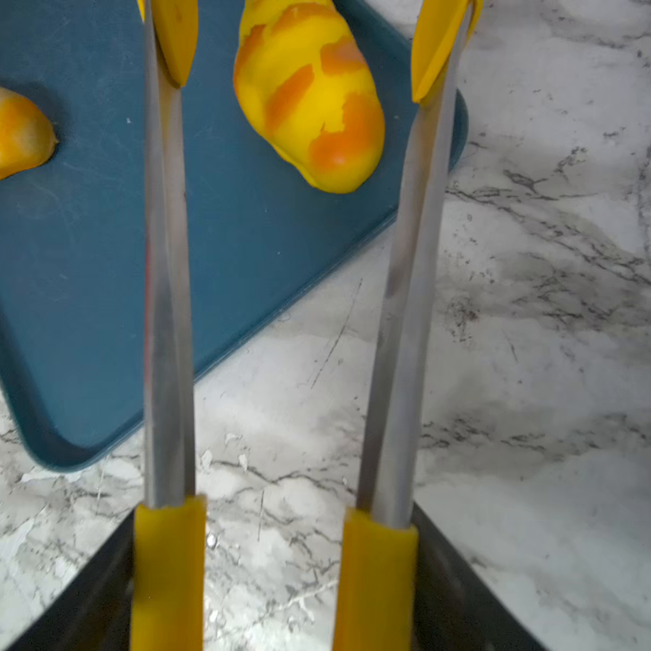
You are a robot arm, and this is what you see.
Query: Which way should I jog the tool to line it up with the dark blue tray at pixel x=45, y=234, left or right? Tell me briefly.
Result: Left, I think.
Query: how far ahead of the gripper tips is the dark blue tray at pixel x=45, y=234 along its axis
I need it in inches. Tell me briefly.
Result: Around 6.2 inches forward.
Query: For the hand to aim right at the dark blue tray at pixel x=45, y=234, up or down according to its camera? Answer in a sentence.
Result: The answer is up.
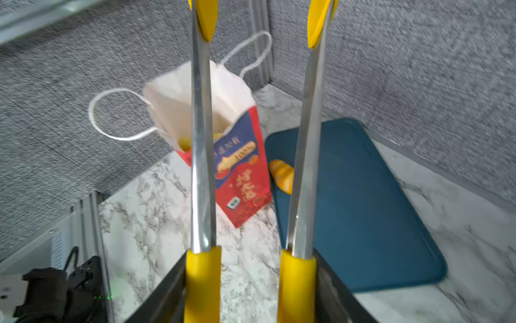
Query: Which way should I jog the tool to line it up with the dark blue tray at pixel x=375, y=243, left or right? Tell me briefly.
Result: Right, I think.
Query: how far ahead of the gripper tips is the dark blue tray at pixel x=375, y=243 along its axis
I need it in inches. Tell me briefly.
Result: Around 7.0 inches forward.
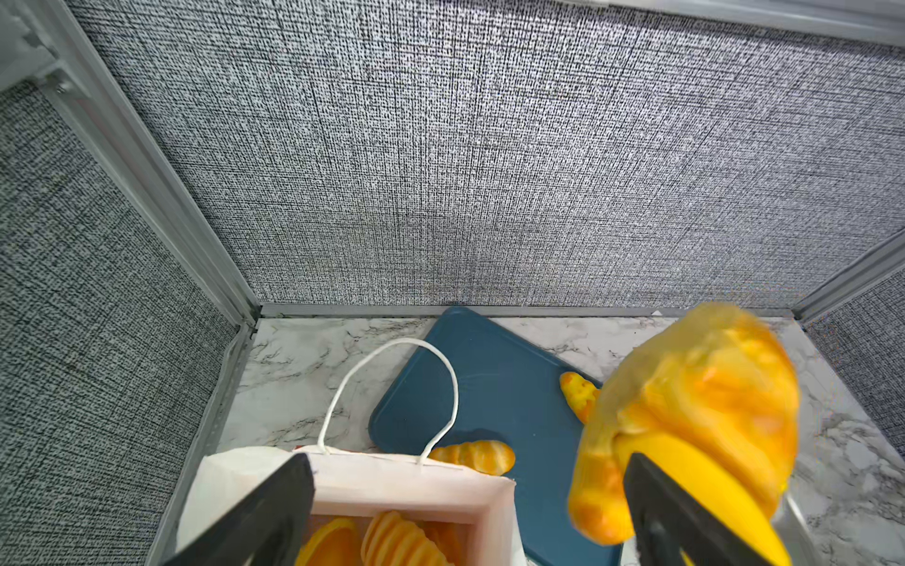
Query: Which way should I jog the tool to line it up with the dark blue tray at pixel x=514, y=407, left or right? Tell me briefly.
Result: Right, I think.
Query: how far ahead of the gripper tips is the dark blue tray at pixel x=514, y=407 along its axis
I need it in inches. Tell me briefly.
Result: Around 11.9 inches forward.
